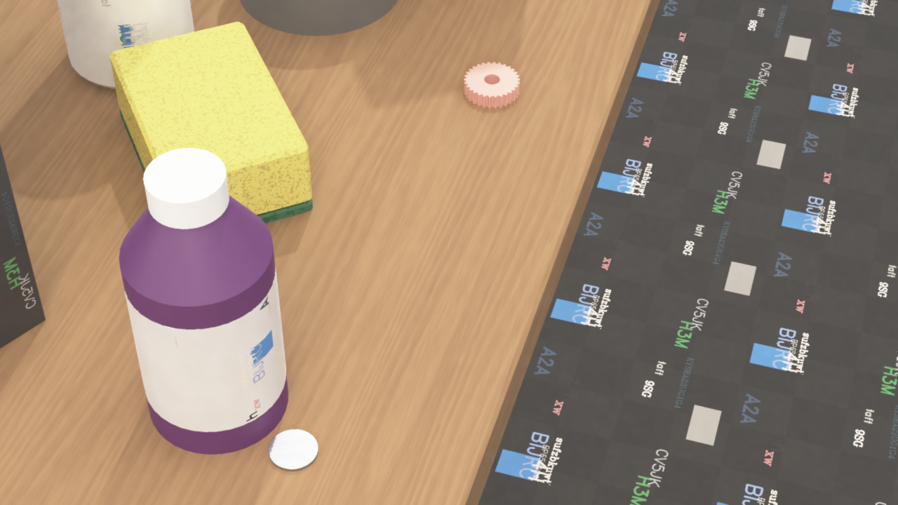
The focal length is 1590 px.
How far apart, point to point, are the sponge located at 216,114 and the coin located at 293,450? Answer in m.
Approx. 0.177m.
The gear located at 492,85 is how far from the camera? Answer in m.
Approx. 0.813m.
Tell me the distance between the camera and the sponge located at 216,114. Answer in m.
Approx. 0.744m.
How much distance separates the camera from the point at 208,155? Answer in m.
Approx. 0.592m.
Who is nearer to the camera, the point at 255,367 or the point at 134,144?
The point at 255,367.
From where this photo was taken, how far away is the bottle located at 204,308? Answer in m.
Approx. 0.594m.
